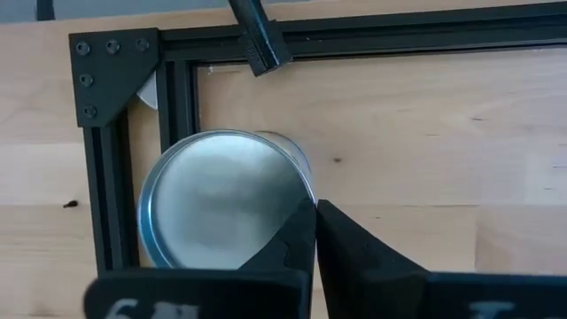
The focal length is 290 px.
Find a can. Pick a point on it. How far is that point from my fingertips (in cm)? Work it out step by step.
Where the fingertips would meet: pixel (312, 212), depth ≈ 11.0 cm
Can: pixel (227, 186), depth ≈ 11.7 cm
Forward = object depth - fingertip depth = 11.7 - 11.0 = 0.7 cm
Right of the fingertips ≈ -3.4 cm
Down from the fingertips ≈ -0.9 cm
Straight-line distance = √(forward² + right² + down²) = √(0.7² + (-3.4)² + (-0.9)²) = 3.6 cm
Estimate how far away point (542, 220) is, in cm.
18.8
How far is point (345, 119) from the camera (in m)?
0.19
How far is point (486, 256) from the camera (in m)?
0.20
